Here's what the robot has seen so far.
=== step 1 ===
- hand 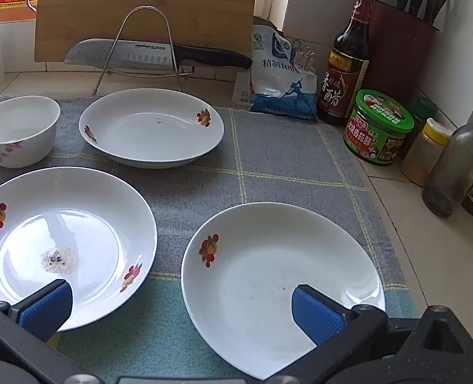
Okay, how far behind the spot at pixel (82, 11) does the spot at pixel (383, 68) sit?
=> The spot at pixel (383, 68) sits 7.1 centimetres further back.
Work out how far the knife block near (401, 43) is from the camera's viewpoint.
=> About 48.6 centimetres from the camera.
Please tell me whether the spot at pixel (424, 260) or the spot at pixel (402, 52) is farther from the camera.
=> The spot at pixel (402, 52) is further away.
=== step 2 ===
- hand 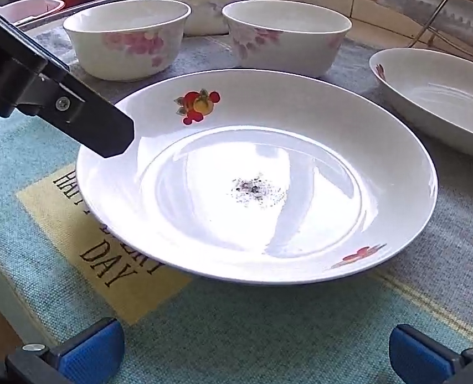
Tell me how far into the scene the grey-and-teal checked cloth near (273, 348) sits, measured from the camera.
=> Its depth is about 15.0 centimetres.
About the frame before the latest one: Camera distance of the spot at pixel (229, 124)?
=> It's roughly 50.1 centimetres from the lens.
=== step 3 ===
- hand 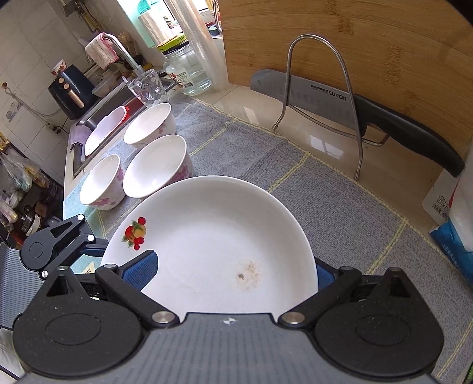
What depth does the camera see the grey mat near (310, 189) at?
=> Somewhere near 24.1 centimetres.
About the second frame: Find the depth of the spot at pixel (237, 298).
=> 16.8 centimetres or so.
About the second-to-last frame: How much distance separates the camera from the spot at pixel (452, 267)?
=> Its depth is about 18.5 centimetres.
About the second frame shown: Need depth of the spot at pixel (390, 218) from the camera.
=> Roughly 18.3 centimetres.
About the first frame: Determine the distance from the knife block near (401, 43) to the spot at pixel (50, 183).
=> roughly 55.7 centimetres
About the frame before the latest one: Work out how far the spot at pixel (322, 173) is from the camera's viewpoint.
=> It's 22.7 centimetres away.
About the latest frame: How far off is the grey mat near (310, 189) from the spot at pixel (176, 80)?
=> Straight line: 41.1 centimetres.
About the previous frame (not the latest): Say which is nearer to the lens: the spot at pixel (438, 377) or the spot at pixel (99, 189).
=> The spot at pixel (438, 377), by the look of it.
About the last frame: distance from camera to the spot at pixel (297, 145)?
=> It's roughly 28.1 centimetres from the lens.
